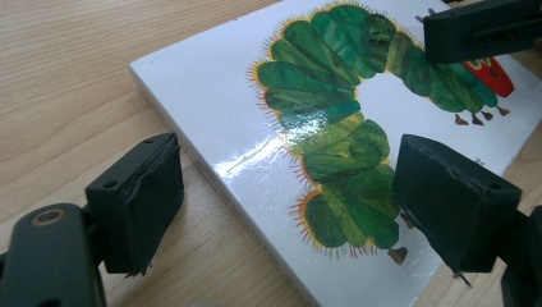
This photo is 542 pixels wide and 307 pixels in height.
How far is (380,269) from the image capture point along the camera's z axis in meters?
0.09

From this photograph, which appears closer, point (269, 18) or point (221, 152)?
point (221, 152)

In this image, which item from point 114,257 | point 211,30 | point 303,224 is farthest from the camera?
point 211,30

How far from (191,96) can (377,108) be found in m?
0.08

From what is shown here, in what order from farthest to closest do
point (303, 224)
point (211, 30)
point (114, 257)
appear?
point (211, 30) > point (303, 224) > point (114, 257)

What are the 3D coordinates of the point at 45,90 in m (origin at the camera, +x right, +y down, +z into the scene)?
(-0.092, -0.026, 0.112)

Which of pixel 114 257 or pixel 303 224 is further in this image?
pixel 303 224

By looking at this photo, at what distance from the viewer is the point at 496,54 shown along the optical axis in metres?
0.13

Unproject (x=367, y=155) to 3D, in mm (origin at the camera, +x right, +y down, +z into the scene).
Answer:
(38, 1, 108)

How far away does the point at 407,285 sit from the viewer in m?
0.09

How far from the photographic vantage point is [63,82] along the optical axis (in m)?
0.12

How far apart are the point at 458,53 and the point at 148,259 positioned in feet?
0.51

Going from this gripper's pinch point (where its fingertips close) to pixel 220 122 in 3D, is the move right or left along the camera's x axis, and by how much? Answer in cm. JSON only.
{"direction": "left", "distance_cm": 2.8}

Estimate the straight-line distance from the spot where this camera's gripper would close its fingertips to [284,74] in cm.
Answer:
3.6

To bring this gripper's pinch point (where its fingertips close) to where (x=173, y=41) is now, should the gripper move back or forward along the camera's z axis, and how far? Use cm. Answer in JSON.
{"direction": "forward", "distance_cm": 2.2}

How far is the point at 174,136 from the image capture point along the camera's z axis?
9.1 cm

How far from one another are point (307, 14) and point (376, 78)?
47 millimetres

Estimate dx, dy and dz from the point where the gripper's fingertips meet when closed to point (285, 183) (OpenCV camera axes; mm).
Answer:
(-5, 8, -15)

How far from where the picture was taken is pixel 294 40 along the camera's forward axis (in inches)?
5.01

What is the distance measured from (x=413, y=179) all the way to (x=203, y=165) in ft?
0.23

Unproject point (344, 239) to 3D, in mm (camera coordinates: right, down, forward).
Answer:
(24, 29, 92)

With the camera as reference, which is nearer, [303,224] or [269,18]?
[303,224]

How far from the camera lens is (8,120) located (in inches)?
4.10

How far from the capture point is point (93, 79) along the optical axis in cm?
11.8

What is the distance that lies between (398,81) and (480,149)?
0.153 ft

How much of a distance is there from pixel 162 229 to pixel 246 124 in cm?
4.6

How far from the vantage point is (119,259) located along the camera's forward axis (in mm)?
64
